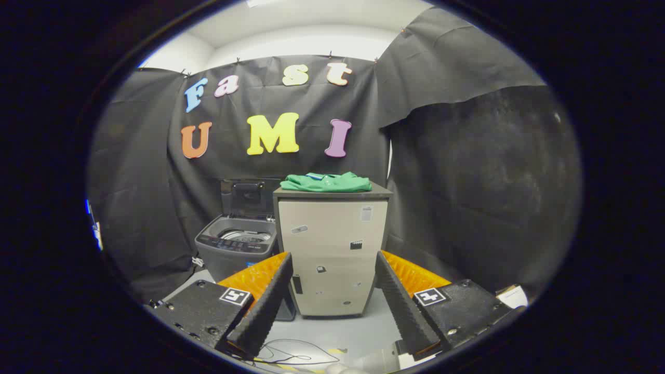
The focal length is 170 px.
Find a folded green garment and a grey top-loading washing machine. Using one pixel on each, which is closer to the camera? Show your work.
Folded green garment: pixel (327, 183), depth: about 59.0 cm
Grey top-loading washing machine: pixel (236, 244), depth: about 53.4 cm
Compare the depths: 53.4 < 59.0
Closer: grey top-loading washing machine
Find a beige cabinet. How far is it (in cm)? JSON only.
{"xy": [332, 249], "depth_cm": 56.3}
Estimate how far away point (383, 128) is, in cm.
106.2
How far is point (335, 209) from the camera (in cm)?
52.9
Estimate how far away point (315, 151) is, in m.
1.085
